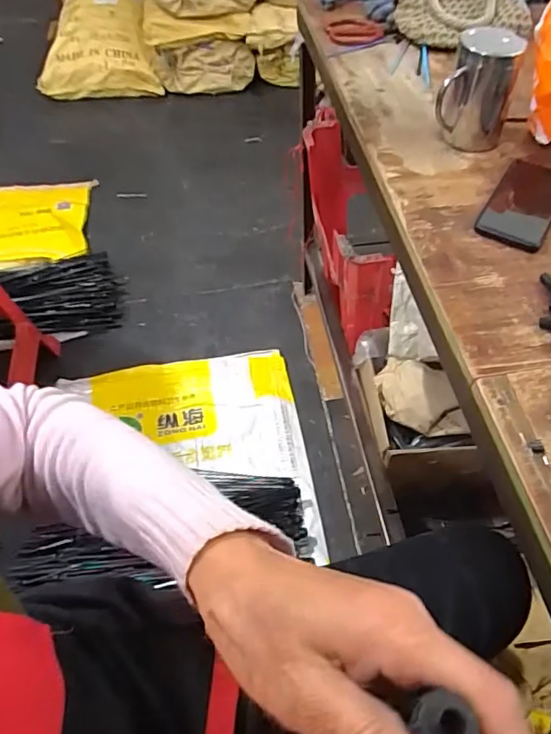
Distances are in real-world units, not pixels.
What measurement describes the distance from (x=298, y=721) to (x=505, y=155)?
2.197ft

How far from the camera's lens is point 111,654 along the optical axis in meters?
0.416

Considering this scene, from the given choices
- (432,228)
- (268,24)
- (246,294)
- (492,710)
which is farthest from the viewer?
(268,24)

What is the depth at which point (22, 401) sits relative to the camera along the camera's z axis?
37.7 centimetres

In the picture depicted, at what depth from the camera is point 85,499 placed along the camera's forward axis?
1.085 ft

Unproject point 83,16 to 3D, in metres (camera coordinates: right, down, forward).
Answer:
(-0.729, -1.375, 2.150)

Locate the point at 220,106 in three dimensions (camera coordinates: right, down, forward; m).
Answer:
(-0.202, -1.031, 2.095)

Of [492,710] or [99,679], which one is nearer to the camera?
[492,710]

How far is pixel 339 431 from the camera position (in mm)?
1241

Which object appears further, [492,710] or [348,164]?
[348,164]

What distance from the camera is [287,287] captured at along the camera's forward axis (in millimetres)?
1505

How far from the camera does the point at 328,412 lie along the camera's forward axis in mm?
1273

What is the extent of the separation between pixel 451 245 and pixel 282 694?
0.464 metres

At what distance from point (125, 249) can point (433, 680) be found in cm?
161.7

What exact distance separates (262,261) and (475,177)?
1011 mm

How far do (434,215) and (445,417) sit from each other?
49.5cm

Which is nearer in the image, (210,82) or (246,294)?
(246,294)

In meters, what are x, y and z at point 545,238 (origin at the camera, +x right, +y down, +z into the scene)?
(0.296, -0.141, 0.531)

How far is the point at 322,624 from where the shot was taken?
19.1cm

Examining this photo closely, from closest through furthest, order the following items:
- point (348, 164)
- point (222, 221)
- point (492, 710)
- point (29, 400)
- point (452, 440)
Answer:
point (492, 710) → point (29, 400) → point (452, 440) → point (348, 164) → point (222, 221)

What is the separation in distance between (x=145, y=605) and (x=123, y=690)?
0.065 metres

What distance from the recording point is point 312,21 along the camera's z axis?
0.873 meters

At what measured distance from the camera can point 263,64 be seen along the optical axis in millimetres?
2073
